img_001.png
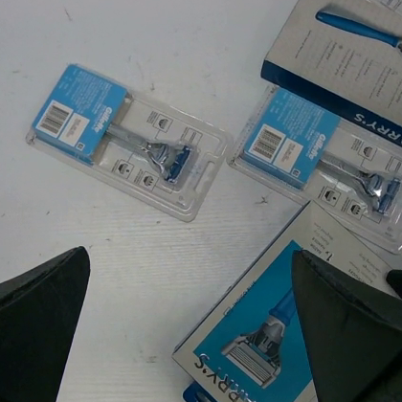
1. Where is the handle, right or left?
right
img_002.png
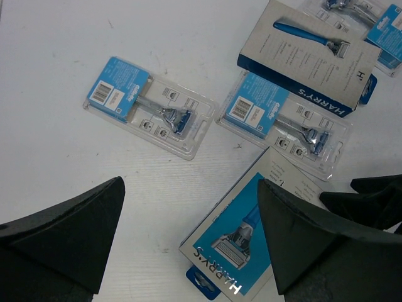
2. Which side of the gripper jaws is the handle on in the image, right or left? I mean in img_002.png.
right
